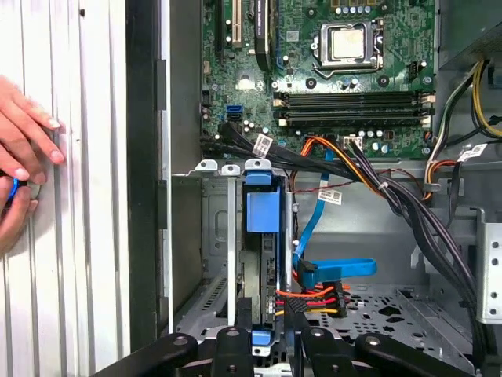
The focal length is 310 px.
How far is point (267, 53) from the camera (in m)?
0.280
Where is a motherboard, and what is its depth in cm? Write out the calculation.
Position in the image: (339, 71)
Edge pixels: (202, 79), (434, 79)
Apparent span = 434 - 202 = 232 px
Real span ≈ 24.5 cm
Depth = focal length * real span / apparent span = 310 * 24.5 / 232 = 32.7 cm
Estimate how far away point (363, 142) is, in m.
0.328
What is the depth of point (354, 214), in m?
0.352
